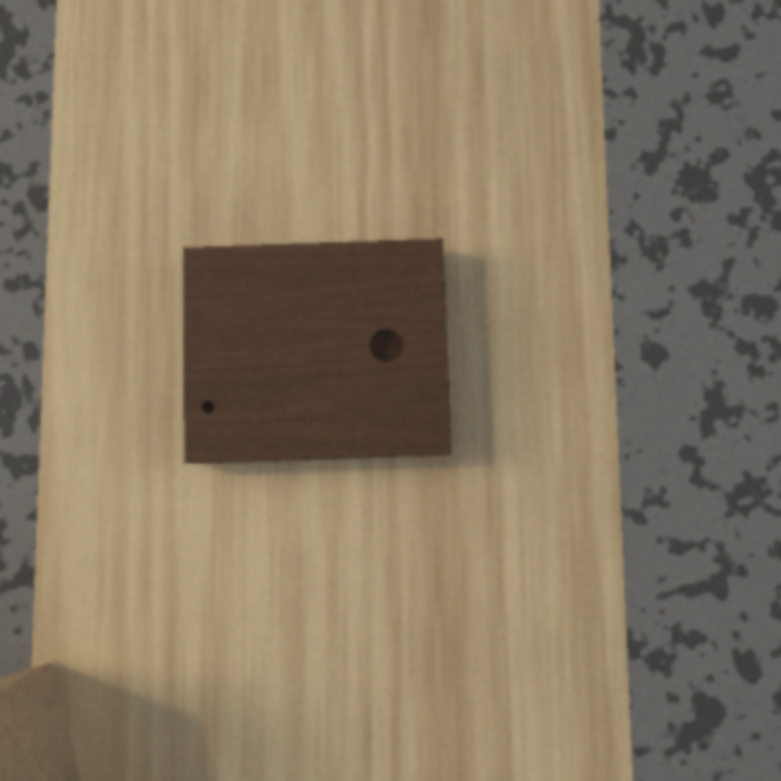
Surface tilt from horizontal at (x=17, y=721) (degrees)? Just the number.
90
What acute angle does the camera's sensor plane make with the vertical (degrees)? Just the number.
84
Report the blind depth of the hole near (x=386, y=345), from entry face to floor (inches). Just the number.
0.2
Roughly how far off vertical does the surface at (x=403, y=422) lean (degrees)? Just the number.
90
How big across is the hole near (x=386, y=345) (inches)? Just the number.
0.4
